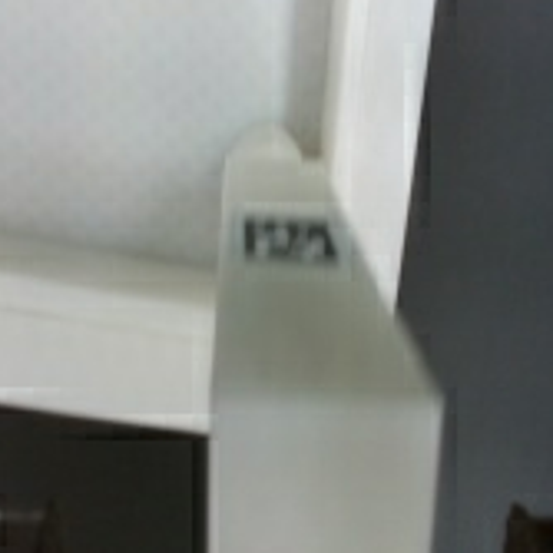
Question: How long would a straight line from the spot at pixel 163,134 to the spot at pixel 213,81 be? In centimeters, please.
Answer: 2.2 cm

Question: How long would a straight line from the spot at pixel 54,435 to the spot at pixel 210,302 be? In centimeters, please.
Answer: 8.4 cm

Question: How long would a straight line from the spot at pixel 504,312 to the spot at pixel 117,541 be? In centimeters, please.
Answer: 17.5 cm

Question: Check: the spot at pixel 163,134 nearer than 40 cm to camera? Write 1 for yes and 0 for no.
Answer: 1

